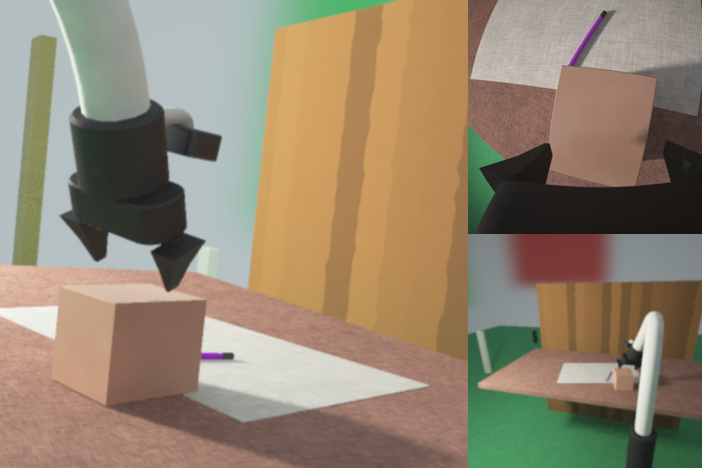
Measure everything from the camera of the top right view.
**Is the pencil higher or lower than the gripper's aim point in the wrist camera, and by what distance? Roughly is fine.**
0.08 m up

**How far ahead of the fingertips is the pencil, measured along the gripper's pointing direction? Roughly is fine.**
approx. 0.15 m

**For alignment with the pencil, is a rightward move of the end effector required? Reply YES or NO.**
NO

